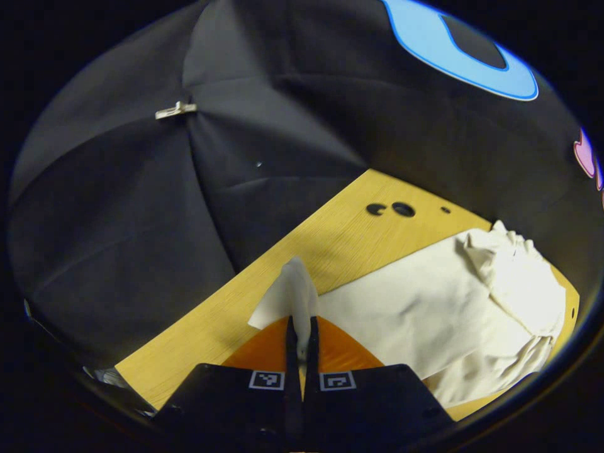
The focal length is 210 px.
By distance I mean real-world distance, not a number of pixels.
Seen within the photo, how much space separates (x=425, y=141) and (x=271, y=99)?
1.256 feet

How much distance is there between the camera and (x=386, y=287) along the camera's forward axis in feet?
0.856

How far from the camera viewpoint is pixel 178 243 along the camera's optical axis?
1.707 feet

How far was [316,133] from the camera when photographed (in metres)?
0.466

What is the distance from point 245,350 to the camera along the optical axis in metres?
0.088

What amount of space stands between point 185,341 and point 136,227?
411 mm

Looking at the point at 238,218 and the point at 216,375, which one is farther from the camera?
the point at 238,218

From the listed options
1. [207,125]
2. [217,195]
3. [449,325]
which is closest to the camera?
[449,325]

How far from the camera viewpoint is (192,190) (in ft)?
1.582

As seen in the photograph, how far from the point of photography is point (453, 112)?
0.230m

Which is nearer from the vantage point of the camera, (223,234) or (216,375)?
(216,375)

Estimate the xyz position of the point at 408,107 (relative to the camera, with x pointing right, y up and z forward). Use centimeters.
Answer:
(20.6, 26.8, 28.8)

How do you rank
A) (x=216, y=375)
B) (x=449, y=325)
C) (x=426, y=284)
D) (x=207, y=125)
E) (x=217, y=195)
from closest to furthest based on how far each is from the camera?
(x=216, y=375) → (x=449, y=325) → (x=426, y=284) → (x=207, y=125) → (x=217, y=195)

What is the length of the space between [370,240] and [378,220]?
6.4 cm

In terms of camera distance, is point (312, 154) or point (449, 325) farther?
point (312, 154)

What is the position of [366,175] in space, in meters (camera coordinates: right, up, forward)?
(0.172, 0.158, 0.507)

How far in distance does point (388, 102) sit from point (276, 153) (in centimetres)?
32.4

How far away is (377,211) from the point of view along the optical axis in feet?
1.298

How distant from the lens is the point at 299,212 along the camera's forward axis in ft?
2.023

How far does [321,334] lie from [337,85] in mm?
483

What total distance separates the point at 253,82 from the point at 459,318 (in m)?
0.695

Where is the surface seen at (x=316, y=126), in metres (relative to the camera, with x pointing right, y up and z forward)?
(0.035, 0.288, 0.454)

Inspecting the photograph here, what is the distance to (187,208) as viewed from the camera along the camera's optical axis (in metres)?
0.496
